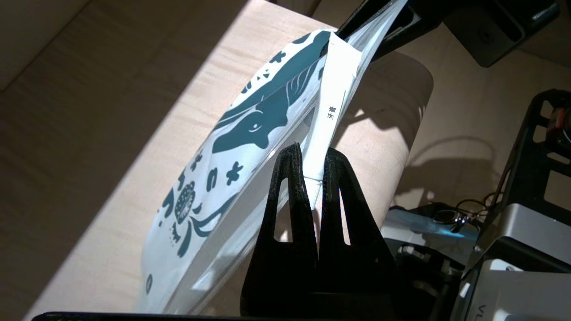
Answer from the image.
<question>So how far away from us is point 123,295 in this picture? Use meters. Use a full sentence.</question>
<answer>The camera is separated from point 123,295 by 0.211m.</answer>
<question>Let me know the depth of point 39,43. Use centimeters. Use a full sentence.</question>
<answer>In this image, the depth of point 39,43 is roughly 27.4cm.</answer>
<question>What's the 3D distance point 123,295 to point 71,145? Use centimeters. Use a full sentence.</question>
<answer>Point 123,295 and point 71,145 sit about 13.5cm from each other.</answer>
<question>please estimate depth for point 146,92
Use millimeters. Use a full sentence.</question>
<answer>From where the picture was taken, point 146,92 is about 266mm away.</answer>
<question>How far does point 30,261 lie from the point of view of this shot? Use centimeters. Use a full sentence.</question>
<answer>The camera is separated from point 30,261 by 21.7cm.</answer>
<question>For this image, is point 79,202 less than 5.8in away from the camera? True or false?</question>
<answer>false</answer>
